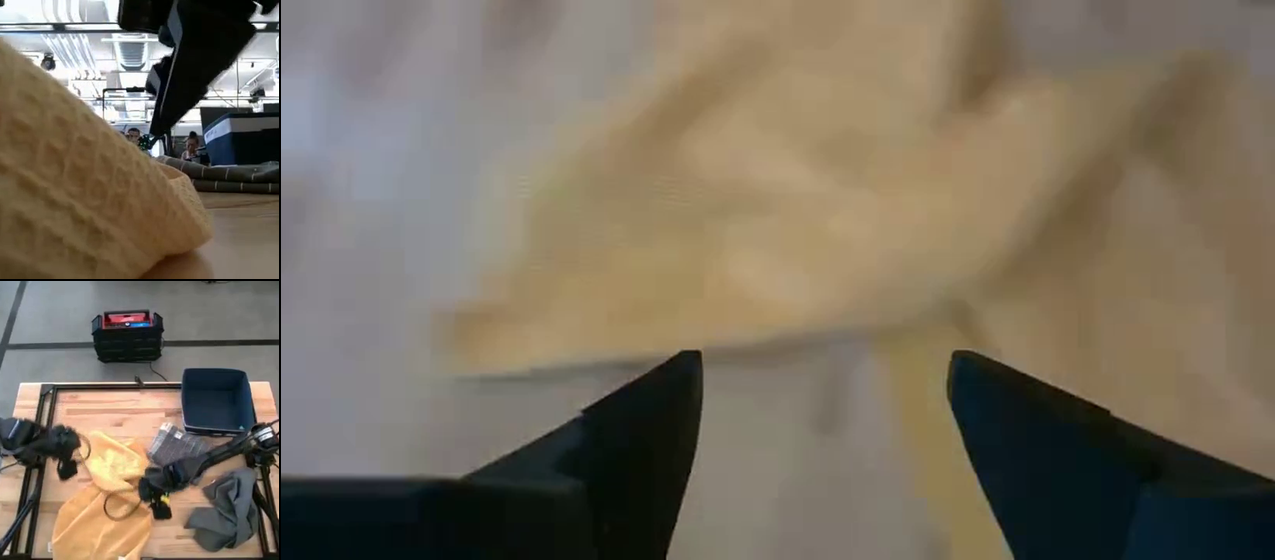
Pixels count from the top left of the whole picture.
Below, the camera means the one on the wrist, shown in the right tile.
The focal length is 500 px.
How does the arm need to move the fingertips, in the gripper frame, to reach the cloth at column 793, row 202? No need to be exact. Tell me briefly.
The fingertips need to go 0 centimetres to the left, 0 centimetres up and 18 centimetres forward.
